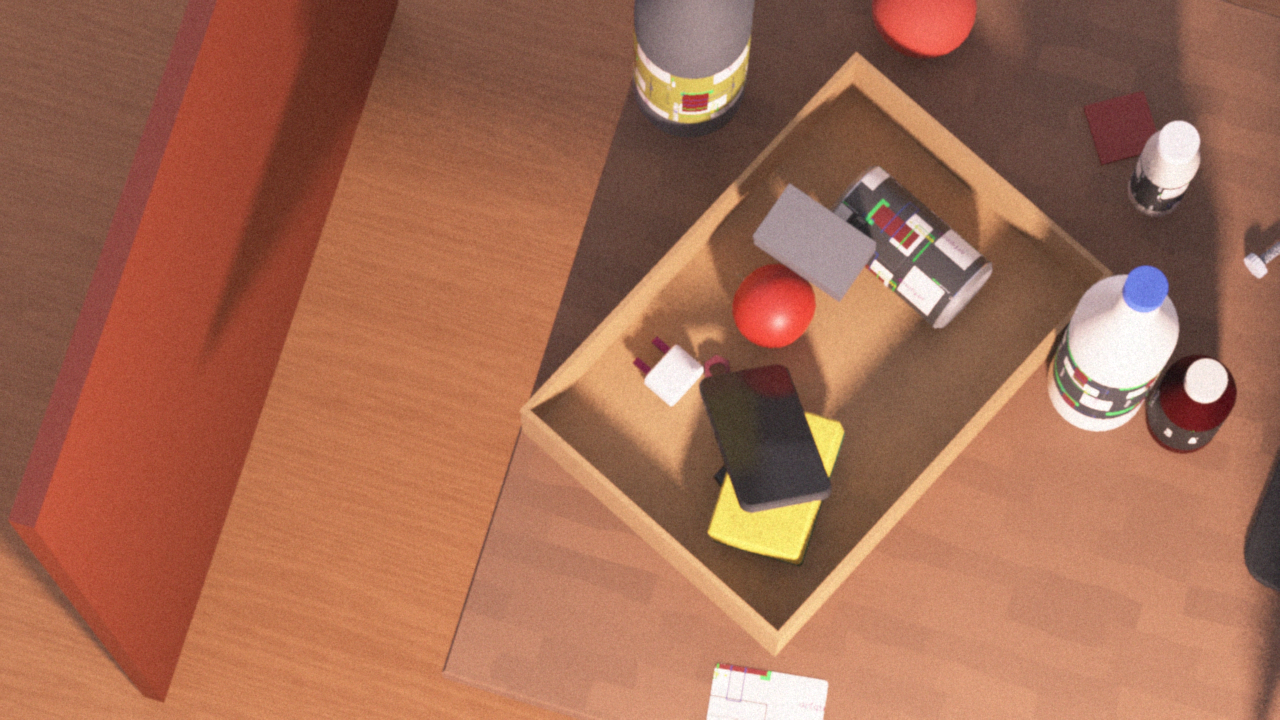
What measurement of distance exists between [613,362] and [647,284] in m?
0.086

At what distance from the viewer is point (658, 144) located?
3.164 metres

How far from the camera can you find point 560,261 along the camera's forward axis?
3.852 metres

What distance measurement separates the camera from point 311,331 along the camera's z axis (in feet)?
12.582

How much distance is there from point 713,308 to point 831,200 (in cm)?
12.6

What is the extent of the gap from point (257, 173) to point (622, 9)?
619 mm

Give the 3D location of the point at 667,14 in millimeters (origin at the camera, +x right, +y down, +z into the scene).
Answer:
(20, -249, 2923)

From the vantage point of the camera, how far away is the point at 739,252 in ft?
10.306

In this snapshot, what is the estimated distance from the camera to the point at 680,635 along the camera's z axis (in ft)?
10.091

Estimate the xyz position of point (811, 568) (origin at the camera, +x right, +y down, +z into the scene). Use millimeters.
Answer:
(131, 159, 3085)

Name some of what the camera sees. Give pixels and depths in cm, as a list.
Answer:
- bottle [1191,404]: 300.3 cm

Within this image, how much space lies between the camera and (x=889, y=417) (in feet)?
10.211

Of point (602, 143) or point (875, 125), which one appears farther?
point (602, 143)

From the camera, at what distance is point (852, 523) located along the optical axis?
3.093m

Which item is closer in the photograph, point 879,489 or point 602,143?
point 879,489

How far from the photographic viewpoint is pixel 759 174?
10.222 feet

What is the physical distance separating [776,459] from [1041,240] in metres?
0.286
